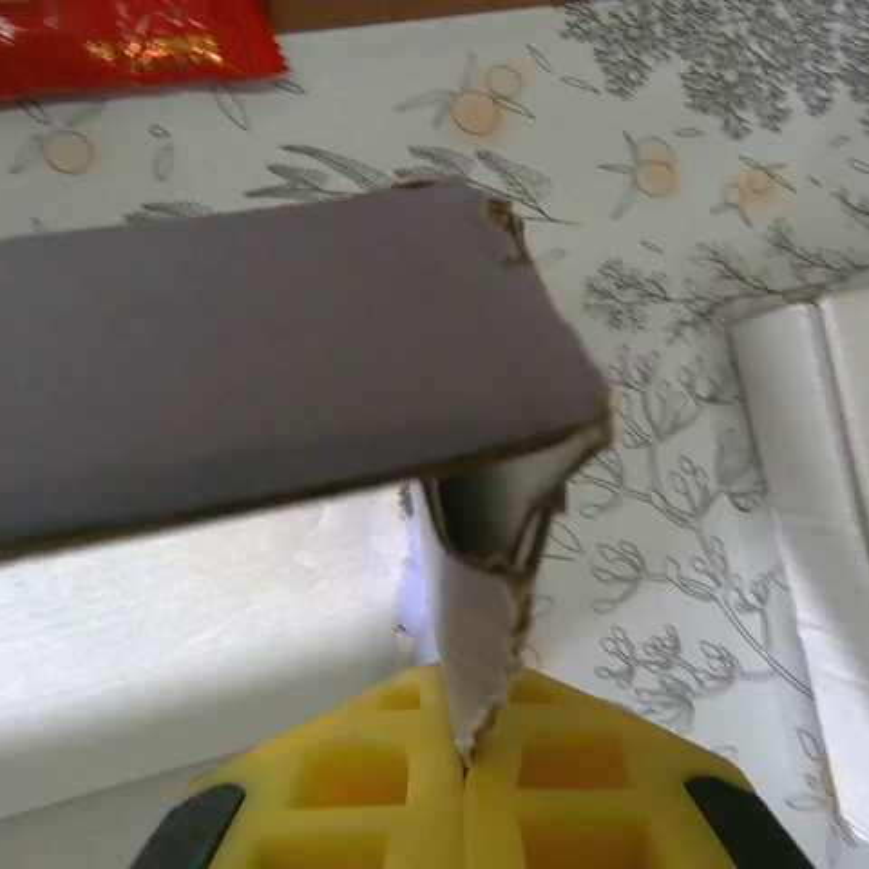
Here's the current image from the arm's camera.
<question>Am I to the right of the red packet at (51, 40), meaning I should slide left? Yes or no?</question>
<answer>Yes.</answer>
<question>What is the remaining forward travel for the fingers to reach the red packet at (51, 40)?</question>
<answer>8 centimetres.</answer>
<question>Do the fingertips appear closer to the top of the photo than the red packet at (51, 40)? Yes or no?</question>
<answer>No.</answer>
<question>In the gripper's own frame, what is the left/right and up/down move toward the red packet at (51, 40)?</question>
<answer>Left by 8 centimetres / up by 8 centimetres.</answer>
